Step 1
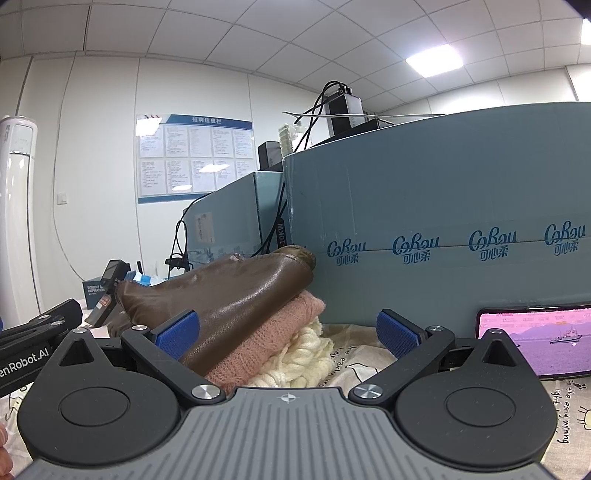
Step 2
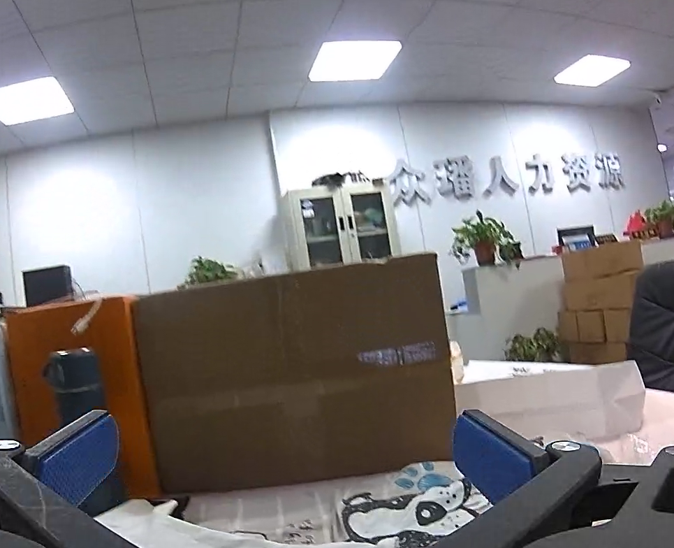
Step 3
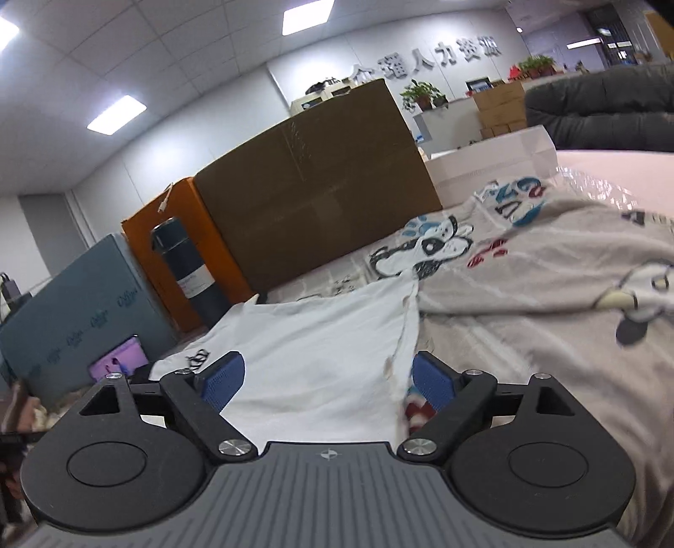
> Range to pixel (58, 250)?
111.2 in
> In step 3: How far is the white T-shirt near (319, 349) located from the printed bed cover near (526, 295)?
7.6 in
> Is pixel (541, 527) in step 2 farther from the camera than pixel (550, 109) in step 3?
no
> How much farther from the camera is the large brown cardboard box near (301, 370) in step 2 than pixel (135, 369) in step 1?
23.6 in
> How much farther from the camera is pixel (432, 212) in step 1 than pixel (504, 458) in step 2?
6.0 in
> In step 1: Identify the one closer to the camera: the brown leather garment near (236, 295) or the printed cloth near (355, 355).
the brown leather garment
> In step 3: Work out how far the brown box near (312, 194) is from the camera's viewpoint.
22.7 in
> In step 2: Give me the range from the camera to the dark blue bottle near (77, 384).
22.3 in
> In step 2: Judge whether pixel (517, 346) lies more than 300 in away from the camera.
no
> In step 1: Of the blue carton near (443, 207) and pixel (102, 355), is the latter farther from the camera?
no
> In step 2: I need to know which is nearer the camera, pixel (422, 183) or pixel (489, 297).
pixel (489, 297)
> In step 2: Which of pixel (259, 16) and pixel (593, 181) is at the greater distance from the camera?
pixel (593, 181)
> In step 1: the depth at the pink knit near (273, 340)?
8.9 in
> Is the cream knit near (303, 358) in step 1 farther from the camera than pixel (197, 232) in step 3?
no
